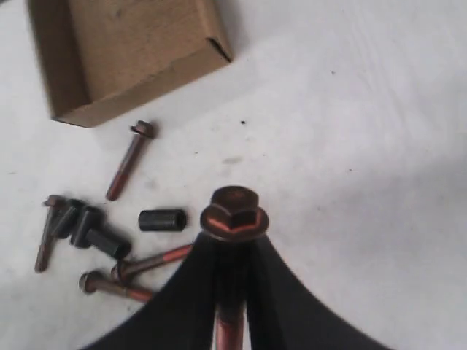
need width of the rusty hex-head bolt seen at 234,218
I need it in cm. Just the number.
1.9
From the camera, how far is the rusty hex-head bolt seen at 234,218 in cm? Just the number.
9.8
